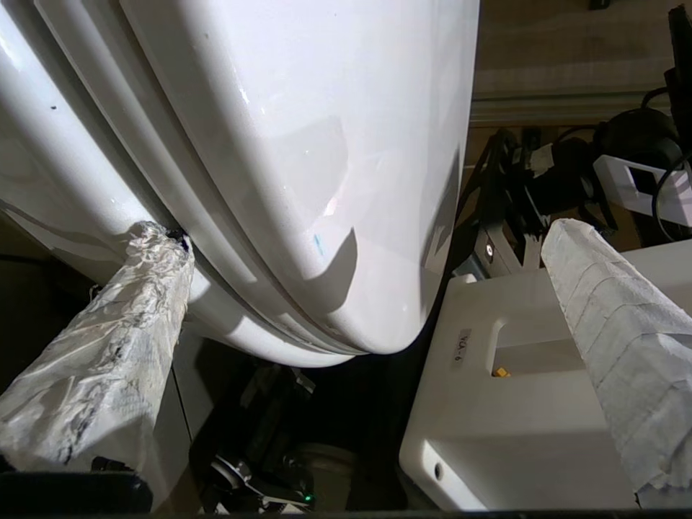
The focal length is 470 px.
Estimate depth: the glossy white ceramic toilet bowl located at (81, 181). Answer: 103 millimeters
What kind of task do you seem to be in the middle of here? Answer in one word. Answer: Cleaning
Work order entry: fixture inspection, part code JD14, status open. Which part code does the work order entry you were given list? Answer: The work order entry lists part code JD14.
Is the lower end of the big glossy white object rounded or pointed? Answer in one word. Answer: Rounded
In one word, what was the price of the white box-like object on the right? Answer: Unknown
